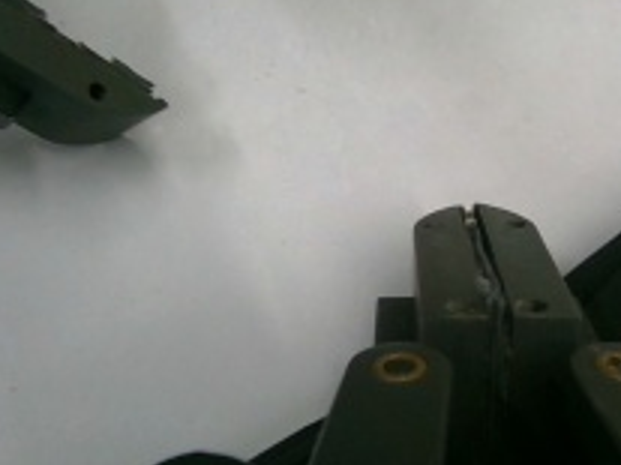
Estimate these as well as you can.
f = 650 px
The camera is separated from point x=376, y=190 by 128 millimeters.
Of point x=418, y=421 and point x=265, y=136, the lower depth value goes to point x=418, y=421.
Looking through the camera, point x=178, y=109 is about 137 millimeters away.
